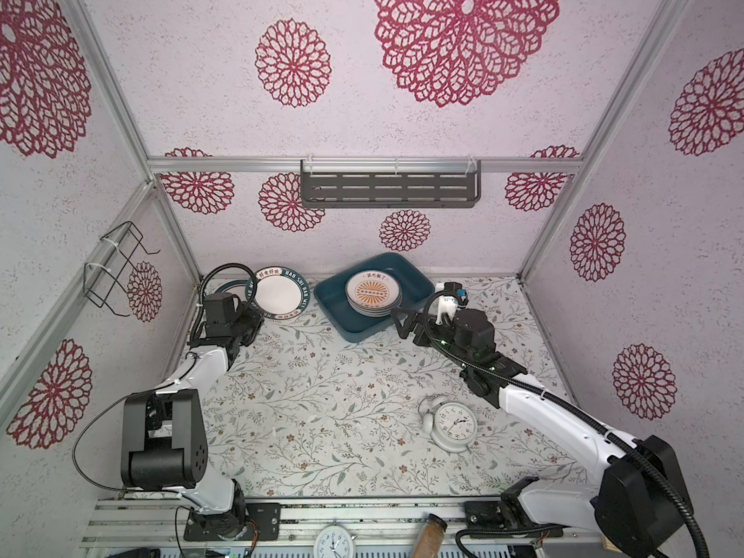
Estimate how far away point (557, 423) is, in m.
0.50
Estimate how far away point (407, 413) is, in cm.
91.9
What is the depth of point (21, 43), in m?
0.60
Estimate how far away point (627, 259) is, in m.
0.86
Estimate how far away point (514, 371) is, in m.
0.59
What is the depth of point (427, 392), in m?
0.95
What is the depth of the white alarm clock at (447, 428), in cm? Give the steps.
Opposite edges: (447, 402), (447, 453)
Real size ≈ 12.1 cm
Size in pixels = 453 − 402 = 51 px
Focal length ≈ 350 px
Distance from the camera = focal length × real size ÷ size in pixels = 350 × 12.1 ÷ 51 = 83.0 cm
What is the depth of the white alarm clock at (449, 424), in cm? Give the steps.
Opposite edges: (421, 424), (477, 424)
Real size ≈ 13.6 cm
Size in pixels = 477 − 421 = 56 px
Distance from the camera = focal length × real size ÷ size in pixels = 350 × 13.6 ÷ 56 = 85.0 cm
